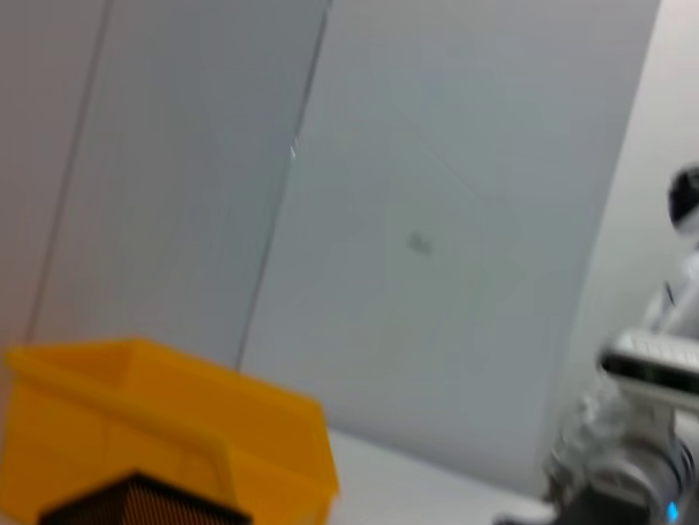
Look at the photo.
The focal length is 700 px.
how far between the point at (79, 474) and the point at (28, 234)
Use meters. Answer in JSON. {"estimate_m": 0.18}
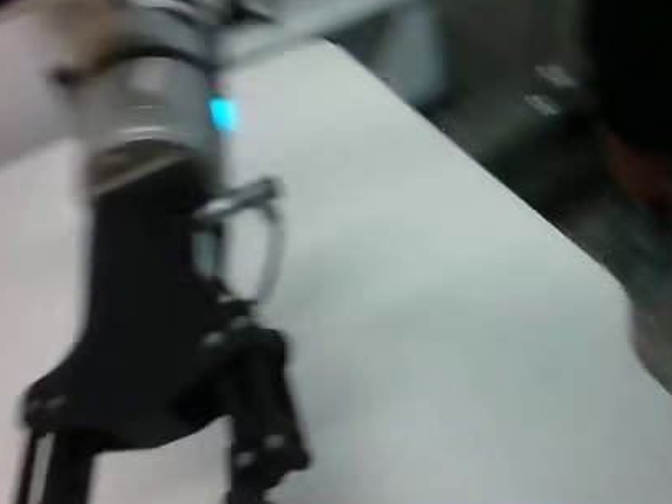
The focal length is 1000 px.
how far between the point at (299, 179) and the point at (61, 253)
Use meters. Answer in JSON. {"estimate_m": 0.15}
